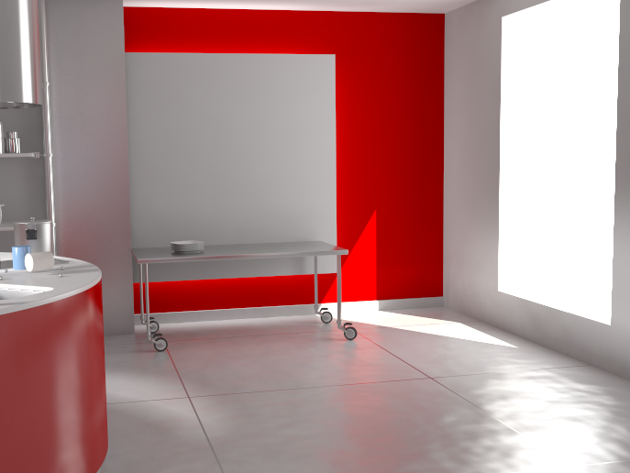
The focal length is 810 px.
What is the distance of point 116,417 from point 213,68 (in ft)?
10.3

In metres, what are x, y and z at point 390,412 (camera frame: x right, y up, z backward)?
(0.40, -0.95, -4.38)

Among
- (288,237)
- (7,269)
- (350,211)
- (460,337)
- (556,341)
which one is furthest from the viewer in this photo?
(350,211)

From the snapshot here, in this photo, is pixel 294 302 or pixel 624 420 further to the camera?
pixel 294 302

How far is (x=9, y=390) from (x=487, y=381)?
311cm

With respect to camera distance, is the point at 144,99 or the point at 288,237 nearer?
the point at 144,99

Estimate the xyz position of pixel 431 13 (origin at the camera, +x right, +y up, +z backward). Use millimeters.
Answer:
(1010, 1945, -7197)

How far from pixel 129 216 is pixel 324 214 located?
5.25 ft

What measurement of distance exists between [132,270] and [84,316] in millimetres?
3197

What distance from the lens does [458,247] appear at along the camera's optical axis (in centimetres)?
714

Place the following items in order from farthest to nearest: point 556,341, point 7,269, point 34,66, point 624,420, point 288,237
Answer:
1. point 288,237
2. point 556,341
3. point 624,420
4. point 34,66
5. point 7,269

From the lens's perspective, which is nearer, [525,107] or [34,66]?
[34,66]

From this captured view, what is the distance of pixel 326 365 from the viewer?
538cm

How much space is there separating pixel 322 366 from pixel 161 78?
261cm

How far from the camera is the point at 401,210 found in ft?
23.9

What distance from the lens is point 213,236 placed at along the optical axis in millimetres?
6530

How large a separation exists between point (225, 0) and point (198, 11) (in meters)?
0.38

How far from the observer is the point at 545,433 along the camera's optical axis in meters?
4.07

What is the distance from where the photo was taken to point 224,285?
6.90m

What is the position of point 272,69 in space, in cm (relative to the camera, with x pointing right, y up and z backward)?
(-34, 134, -655)

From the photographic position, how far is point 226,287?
6902 mm

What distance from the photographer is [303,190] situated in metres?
6.71

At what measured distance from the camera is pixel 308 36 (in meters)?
6.91
